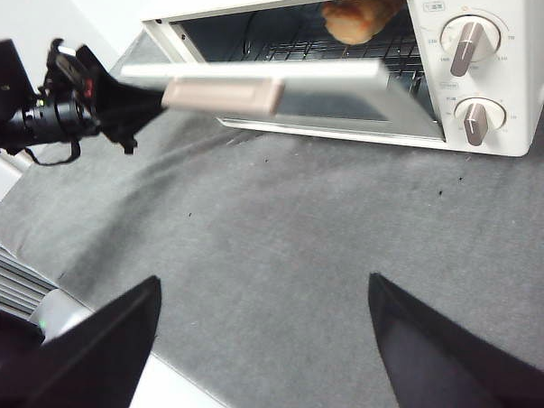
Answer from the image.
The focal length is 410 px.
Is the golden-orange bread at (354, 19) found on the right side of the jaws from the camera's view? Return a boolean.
True

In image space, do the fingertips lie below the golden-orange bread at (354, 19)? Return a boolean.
True

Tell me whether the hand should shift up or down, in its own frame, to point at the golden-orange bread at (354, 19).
Up

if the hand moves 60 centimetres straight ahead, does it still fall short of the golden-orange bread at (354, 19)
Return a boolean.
False

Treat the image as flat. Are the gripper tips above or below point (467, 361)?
Above

